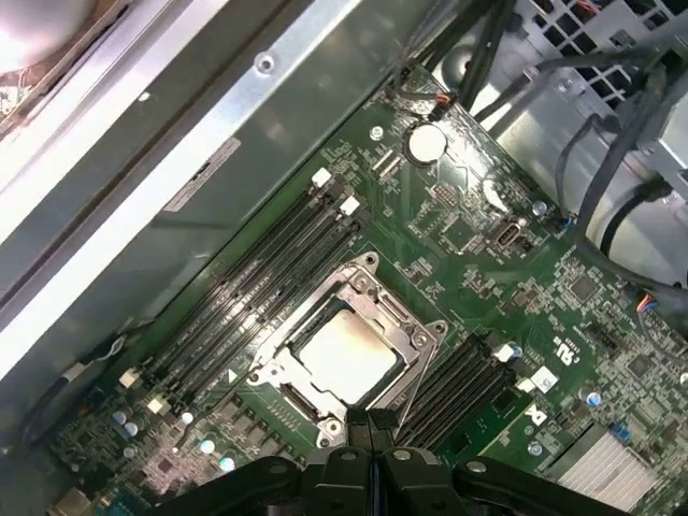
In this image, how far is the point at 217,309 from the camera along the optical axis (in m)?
0.240

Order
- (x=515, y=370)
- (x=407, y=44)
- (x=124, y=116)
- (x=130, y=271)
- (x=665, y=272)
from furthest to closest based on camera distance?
(x=665, y=272)
(x=515, y=370)
(x=407, y=44)
(x=130, y=271)
(x=124, y=116)

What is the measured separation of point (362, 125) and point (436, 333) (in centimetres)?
12.5

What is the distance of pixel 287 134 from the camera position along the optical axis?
167 millimetres

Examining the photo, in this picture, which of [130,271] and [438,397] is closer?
[130,271]

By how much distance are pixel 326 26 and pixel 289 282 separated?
166mm

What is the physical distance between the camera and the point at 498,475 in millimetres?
103

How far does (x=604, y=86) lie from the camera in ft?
0.769

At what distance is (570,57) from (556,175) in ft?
0.213

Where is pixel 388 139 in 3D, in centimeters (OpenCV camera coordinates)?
(2.6, -7.0, 23.7)

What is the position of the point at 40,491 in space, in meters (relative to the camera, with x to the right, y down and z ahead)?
(-0.142, 0.107, 0.198)

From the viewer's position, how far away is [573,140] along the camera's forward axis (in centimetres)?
25.2

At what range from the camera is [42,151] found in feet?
0.840

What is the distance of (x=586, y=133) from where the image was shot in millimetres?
252

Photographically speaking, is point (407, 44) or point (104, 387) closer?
point (407, 44)

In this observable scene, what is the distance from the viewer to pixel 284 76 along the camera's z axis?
0.291 ft

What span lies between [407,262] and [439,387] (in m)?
0.075

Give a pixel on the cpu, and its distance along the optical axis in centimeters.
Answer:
(342, 356), 23.7 centimeters
